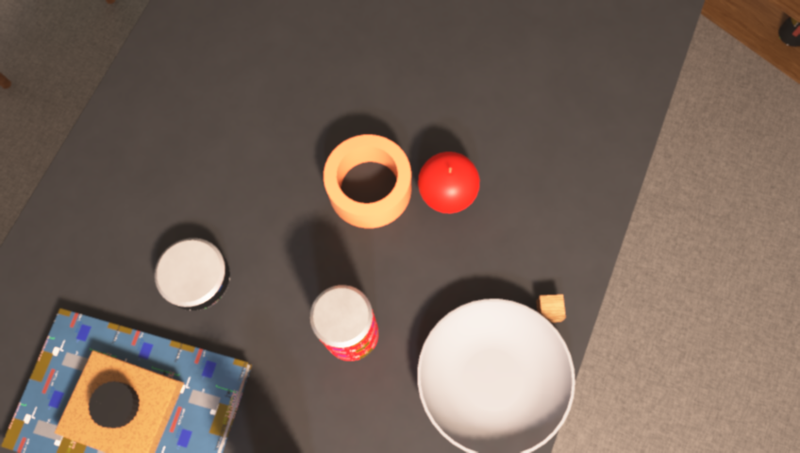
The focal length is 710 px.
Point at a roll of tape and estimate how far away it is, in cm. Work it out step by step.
Pixel: (358, 156)
Edges: (363, 135), (371, 226)
Size in the image = √((371 - 363)² + (226 - 135)²) = 91 px
Real size ≈ 11.5 cm
Distance from the camera = focal length × real size / size in the image = 710 × 11.5 / 91 = 89.7 cm
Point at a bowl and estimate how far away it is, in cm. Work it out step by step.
Pixel: (496, 377)
Edges: (418, 376), (574, 376)
Size in the image = 574 - 418 = 156 px
Real size ≈ 17.6 cm
Distance from the camera = focal length × real size / size in the image = 710 × 17.6 / 156 = 80.1 cm
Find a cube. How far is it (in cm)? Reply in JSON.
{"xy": [551, 308], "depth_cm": 83.4}
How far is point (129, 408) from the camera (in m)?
0.777
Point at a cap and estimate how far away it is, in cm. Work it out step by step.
Pixel: (113, 405)
Edges: (88, 404), (139, 404)
Size in the image = 139 - 88 = 51 px
Real size ≈ 5.5 cm
Distance from the camera = focal length × real size / size in the image = 710 × 5.5 / 51 = 76.6 cm
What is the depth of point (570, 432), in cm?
166.9
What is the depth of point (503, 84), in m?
0.957
